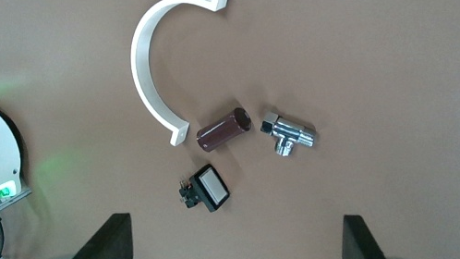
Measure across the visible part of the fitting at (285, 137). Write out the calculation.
Real span ≈ 3.8 cm
Endpoints: (279, 153), (292, 122)
Apparent span = √((292 - 279)² + (153 - 122)²) = 34 px
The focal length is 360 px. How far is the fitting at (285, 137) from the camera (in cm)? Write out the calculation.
Distance from the camera = focal length × real span / apparent span = 360 × 3.8 / 34 = 40.2 cm
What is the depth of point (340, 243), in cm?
42.2
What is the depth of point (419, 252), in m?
0.391
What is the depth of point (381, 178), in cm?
38.1
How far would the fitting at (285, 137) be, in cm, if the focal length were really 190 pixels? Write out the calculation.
Distance from the camera = focal length × real span / apparent span = 190 × 3.8 / 34 = 21.2 cm
